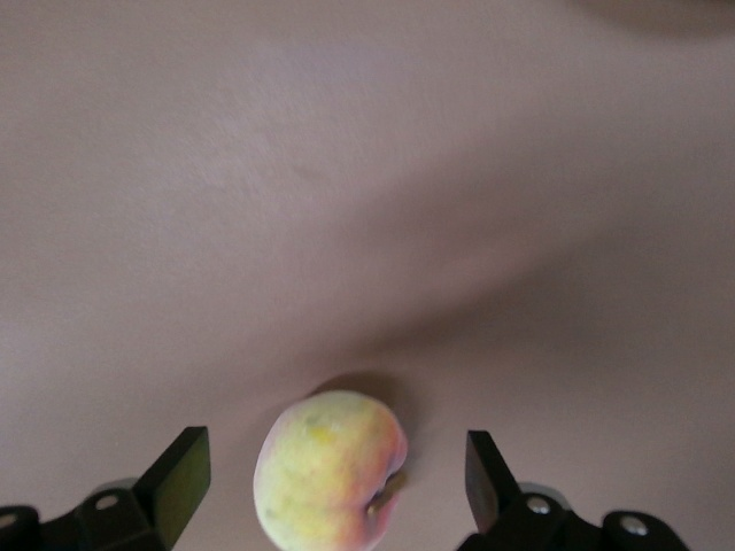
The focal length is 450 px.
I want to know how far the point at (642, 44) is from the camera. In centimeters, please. 20.7 centimeters
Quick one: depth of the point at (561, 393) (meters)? 0.249 meters
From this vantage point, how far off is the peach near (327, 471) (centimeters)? 20.4 centimeters
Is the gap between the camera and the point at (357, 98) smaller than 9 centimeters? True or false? false
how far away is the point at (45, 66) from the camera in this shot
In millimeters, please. 225 millimeters
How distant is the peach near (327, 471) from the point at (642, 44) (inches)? 9.8 inches
